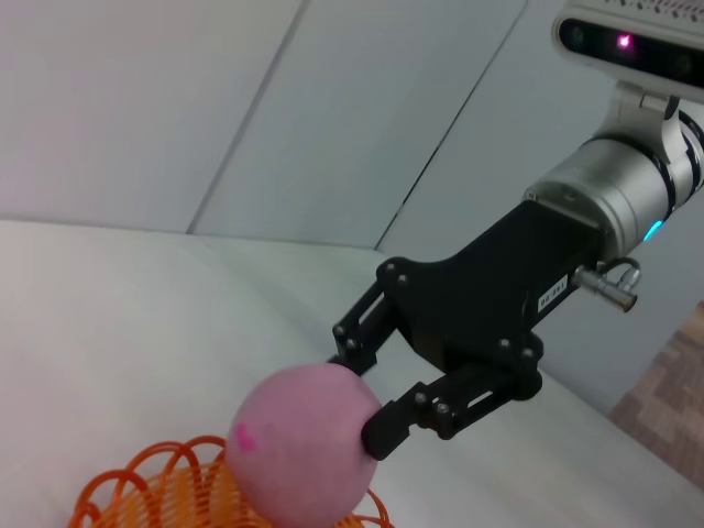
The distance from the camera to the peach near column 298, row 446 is 0.24 m.
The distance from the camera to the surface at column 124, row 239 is 0.56 m.
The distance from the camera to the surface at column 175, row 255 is 0.59 m.
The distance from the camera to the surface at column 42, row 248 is 0.48 m.
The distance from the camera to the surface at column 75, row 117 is 0.48 m.
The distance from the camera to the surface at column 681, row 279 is 0.81 m.
